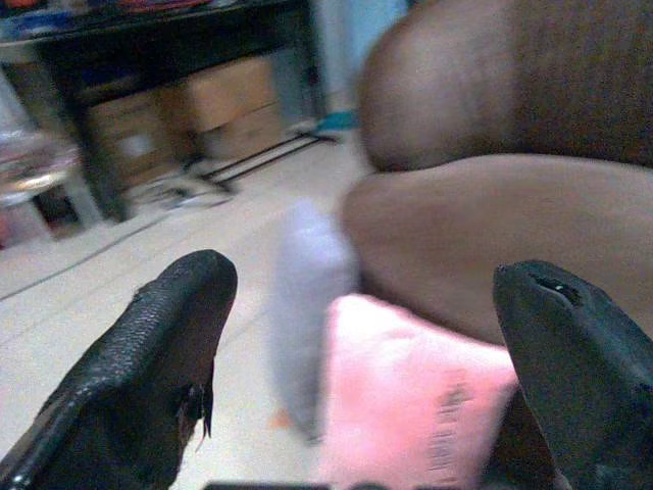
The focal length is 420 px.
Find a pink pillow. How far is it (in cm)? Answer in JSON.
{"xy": [418, 395], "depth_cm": 49.9}
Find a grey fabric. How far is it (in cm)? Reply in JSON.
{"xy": [316, 262], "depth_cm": 62.6}
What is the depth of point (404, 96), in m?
0.81
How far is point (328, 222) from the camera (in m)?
0.75
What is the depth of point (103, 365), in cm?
5.9
